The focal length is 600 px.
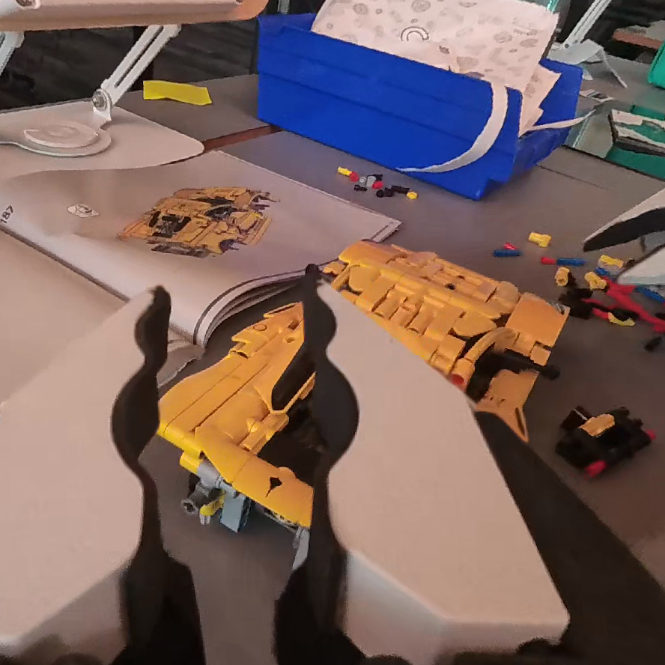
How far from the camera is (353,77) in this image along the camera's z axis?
0.593 metres

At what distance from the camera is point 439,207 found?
1.855 ft

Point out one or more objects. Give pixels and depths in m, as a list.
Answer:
- part-built yellow Lego car [421,327]: 0.258 m
- open booklet [187,226]: 0.408 m
- blue bin [398,102]: 0.583 m

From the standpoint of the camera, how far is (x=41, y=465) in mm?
78

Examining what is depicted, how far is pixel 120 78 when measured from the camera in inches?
21.16

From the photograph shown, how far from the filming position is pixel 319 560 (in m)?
0.079

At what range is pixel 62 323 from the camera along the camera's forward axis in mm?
287

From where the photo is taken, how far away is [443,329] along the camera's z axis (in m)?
0.258

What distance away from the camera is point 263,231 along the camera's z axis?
1.451ft
